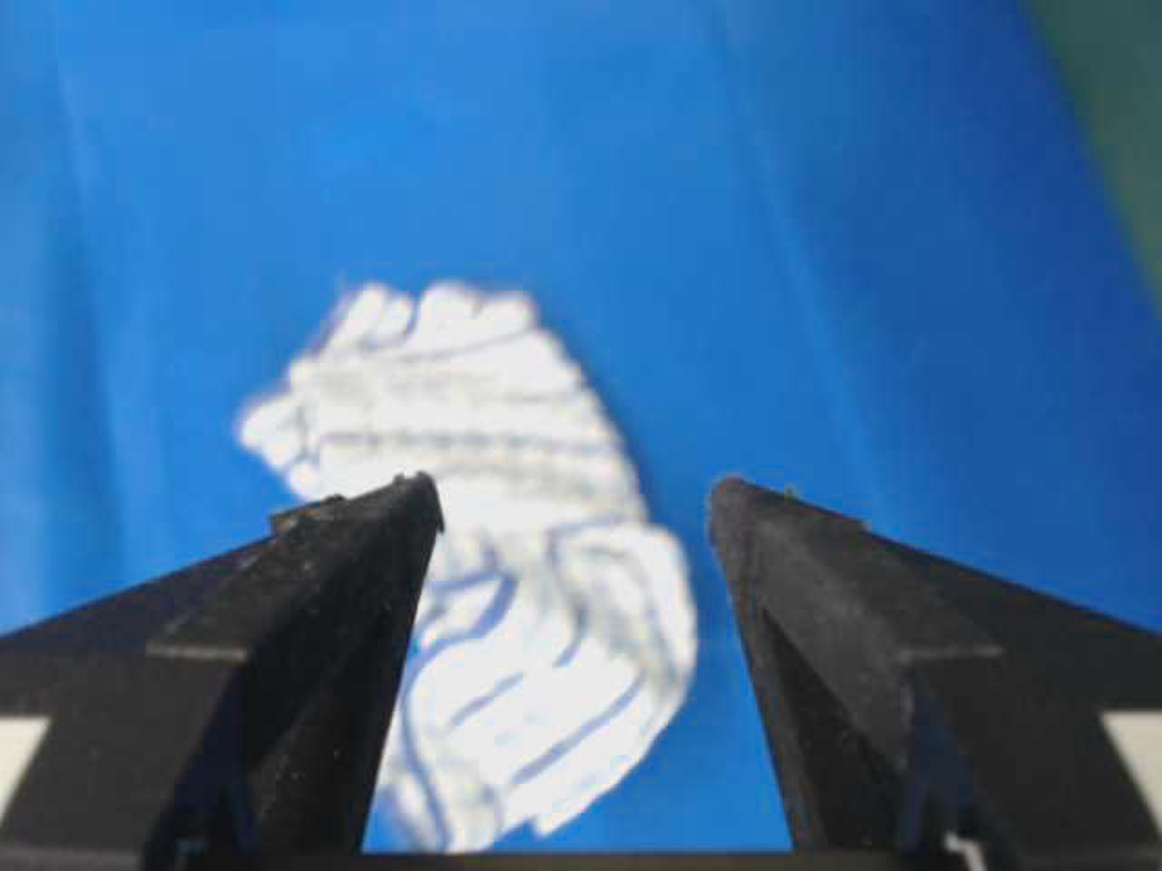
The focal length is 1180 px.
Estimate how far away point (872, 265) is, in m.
0.487
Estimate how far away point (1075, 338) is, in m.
0.487
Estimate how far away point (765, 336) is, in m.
0.470
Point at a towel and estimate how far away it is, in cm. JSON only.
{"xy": [492, 409], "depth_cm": 44.1}
